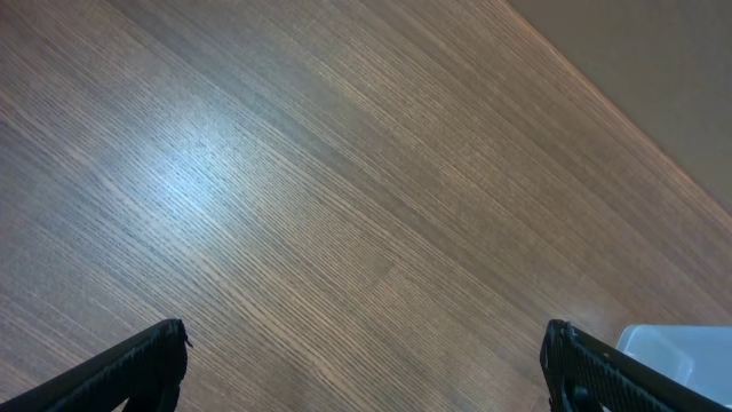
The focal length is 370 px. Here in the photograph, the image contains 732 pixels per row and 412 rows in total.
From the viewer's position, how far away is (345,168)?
0.985ft

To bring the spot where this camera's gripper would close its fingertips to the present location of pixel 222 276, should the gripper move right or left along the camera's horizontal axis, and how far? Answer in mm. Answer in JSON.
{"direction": "left", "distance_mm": 102}

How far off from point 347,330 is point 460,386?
0.10 metres

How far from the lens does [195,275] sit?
0.26 metres

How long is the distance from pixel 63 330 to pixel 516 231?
1.126ft

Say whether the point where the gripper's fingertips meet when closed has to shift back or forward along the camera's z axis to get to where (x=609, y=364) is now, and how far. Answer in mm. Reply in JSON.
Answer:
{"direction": "back", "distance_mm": 25}

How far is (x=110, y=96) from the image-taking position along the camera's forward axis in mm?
268

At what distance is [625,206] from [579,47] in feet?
0.53

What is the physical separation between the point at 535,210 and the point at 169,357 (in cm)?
32.0

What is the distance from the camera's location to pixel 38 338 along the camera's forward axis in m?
0.23

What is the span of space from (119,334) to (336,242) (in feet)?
0.52

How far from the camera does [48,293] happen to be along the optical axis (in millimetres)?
237

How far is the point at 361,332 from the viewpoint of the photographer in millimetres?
279

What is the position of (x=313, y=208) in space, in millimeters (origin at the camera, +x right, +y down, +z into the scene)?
(-41, 1, 288)

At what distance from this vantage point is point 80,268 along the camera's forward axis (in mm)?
244

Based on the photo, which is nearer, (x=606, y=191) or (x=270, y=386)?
(x=270, y=386)

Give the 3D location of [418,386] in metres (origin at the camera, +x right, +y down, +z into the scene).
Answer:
(0.038, 0.136, 0.281)

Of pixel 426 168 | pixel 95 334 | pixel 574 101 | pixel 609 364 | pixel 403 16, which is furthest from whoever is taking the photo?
pixel 574 101

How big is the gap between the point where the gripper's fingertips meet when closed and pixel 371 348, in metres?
0.20

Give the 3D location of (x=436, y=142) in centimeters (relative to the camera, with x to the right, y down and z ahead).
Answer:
(6.0, -5.6, 32.4)

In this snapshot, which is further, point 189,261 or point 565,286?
point 565,286

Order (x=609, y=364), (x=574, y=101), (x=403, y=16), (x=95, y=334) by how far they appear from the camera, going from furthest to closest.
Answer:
(x=574, y=101) → (x=403, y=16) → (x=95, y=334) → (x=609, y=364)

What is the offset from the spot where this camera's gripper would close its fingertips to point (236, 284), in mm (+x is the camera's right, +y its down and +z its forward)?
(-93, 21, 169)

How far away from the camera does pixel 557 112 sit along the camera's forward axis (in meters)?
0.36

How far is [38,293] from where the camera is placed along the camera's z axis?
23.6cm

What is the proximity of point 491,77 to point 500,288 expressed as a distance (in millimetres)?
197

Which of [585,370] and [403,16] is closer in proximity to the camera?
[585,370]
